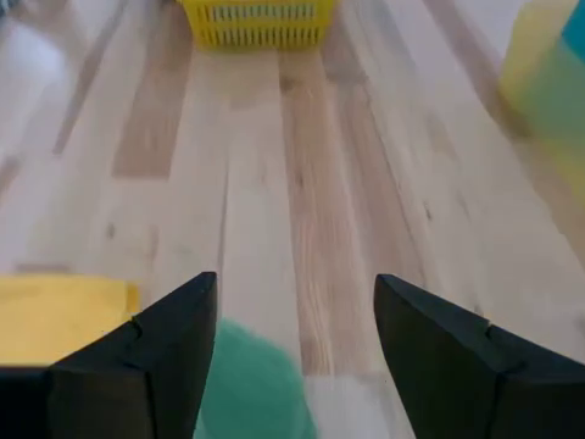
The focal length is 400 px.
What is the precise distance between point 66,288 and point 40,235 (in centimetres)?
5.4

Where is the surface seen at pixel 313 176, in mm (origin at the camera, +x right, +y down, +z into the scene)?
(15, -32, 295)

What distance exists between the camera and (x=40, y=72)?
370mm

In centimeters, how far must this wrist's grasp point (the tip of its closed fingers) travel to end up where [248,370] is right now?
11.5

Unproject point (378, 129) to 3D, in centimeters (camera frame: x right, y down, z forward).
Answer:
(6.9, -7.3, 33.0)

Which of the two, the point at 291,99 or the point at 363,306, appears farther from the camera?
the point at 291,99

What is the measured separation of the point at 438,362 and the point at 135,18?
489 mm

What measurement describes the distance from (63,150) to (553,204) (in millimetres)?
363

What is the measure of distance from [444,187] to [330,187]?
0.080 meters

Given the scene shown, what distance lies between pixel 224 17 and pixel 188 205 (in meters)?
0.205

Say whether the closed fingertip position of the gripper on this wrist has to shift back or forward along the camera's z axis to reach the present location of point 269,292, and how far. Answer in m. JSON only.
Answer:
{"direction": "forward", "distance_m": 0.124}

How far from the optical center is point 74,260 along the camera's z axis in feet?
0.785

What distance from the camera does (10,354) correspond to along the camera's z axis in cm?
19.0

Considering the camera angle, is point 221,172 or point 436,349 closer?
point 436,349

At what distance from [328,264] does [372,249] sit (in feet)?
0.100

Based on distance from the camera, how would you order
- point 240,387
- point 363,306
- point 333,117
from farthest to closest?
1. point 333,117
2. point 363,306
3. point 240,387

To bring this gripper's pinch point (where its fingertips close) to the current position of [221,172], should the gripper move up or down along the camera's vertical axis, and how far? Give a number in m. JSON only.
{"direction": "up", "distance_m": 0.054}

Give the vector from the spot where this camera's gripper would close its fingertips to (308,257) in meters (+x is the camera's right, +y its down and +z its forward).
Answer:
(0.008, 0.005, 0.140)

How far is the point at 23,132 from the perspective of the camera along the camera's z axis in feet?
1.031

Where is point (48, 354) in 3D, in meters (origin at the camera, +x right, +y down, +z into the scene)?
(-0.125, 0.069, 0.192)

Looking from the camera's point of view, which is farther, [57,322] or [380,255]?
[380,255]

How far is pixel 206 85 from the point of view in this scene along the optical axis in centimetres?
36.2

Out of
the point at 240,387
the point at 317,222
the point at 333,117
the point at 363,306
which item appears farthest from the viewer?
the point at 333,117

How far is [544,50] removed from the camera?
1.010ft

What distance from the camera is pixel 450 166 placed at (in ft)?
1.004

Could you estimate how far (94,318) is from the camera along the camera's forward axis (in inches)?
8.25

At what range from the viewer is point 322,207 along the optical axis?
27.6 cm
